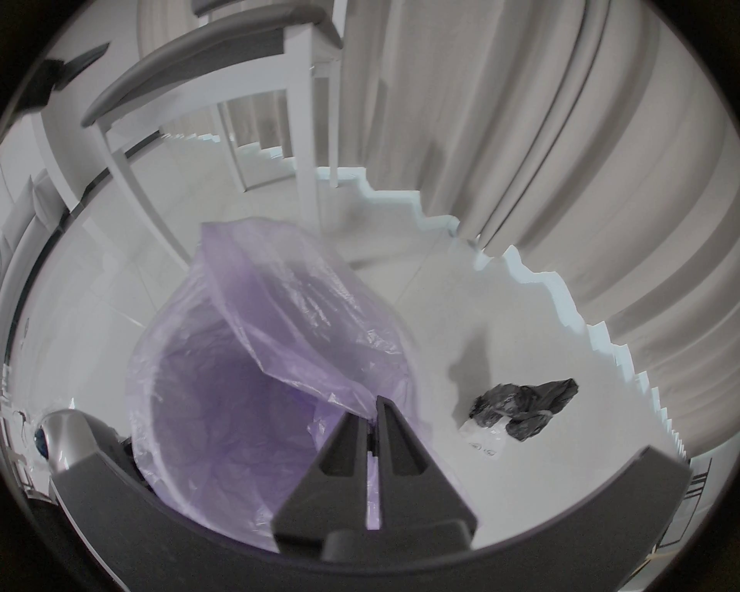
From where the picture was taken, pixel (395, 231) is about 54.3 centimetres away.
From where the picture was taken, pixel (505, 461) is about 27.7 centimetres away.
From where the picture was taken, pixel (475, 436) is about 27.3 centimetres away.
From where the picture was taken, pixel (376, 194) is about 62.5 centimetres away.
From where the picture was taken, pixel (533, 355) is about 39.4 centimetres away.
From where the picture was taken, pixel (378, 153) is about 49.6 centimetres away.
